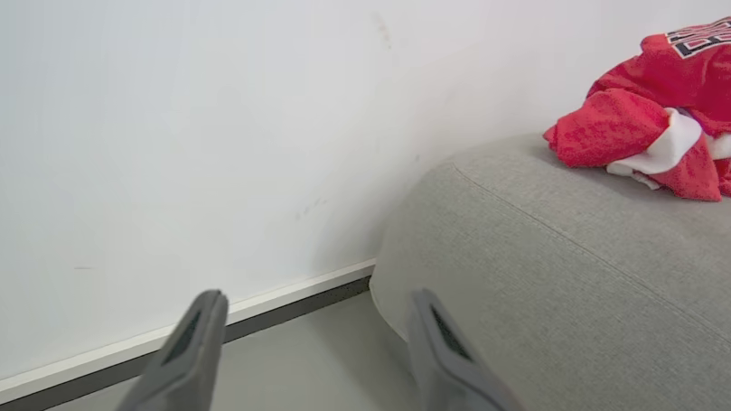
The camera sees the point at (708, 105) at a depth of 47 centimeters.
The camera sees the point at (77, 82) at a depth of 36 centimeters.
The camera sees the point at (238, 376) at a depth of 58 centimeters.
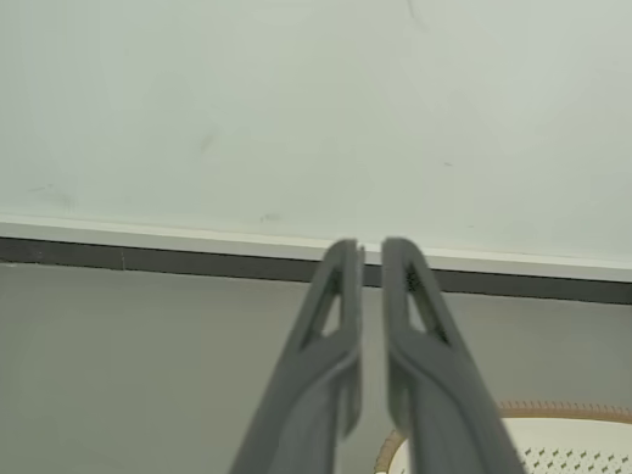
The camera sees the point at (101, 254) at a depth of 78 centimeters.
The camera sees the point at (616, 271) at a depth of 77 centimeters.
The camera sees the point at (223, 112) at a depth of 66 centimeters.
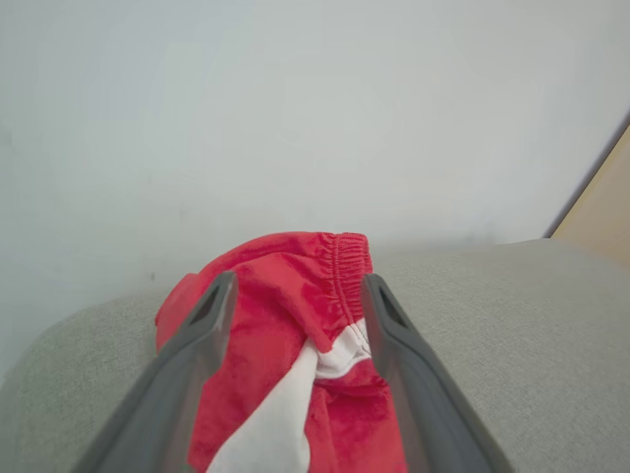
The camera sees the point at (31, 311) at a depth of 33 centimeters.
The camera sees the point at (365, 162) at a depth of 45 centimeters.
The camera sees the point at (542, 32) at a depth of 47 centimeters.
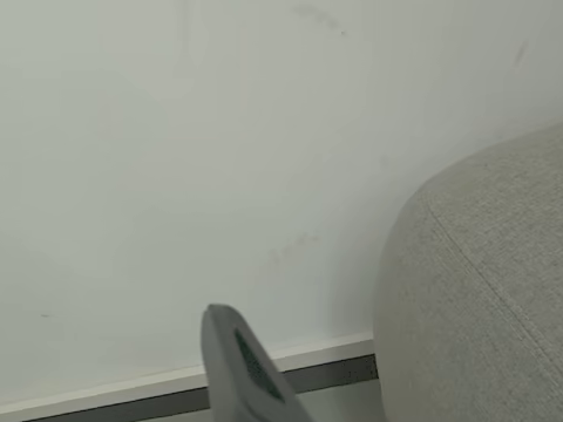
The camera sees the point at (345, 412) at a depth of 71 centimeters.
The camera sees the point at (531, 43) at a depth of 59 centimeters.
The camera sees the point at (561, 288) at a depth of 34 centimeters.
